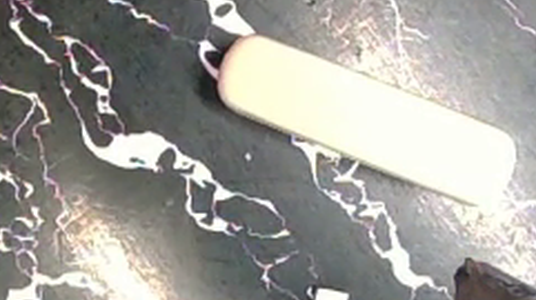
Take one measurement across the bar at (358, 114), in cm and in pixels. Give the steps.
Real span ≈ 2.8 cm
Edges: (343, 156), (372, 79)
Span in the image = √((372 - 343)² + (156 - 79)²) = 82 px
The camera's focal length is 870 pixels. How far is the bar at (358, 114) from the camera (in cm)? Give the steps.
Depth = focal length · real span / span in the image = 870 · 2.8 / 82 = 29.7 cm
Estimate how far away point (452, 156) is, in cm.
28.7
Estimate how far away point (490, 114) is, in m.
0.340
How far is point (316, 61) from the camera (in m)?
0.297
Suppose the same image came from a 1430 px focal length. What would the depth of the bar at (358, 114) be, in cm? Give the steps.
Depth = focal length · real span / span in the image = 1430 · 2.8 / 82 = 48.8 cm
